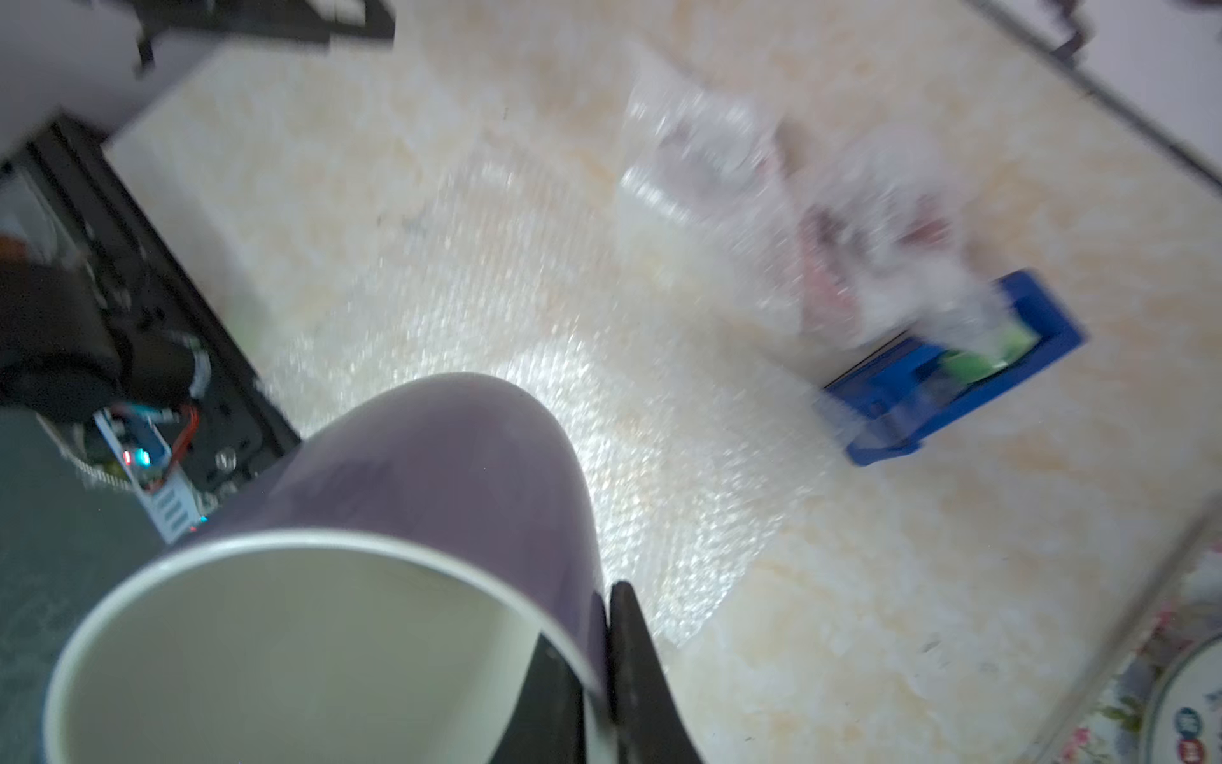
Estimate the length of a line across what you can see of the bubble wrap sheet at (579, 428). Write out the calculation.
Real size ≈ 40.5 cm
Edge pixels: (376, 261), (746, 566)
Size in the image = √((746 - 376)² + (566 - 261)²) = 480 px
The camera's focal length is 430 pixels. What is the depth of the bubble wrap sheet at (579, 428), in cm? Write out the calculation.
Depth = focal length × real size / size in the image = 430 × 40.5 / 480 = 36.3 cm
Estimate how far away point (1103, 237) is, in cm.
36.4
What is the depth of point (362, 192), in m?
0.41
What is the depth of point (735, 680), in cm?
32.3
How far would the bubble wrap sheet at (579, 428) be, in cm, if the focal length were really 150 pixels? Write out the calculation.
Depth = focal length × real size / size in the image = 150 × 40.5 / 480 = 12.7 cm
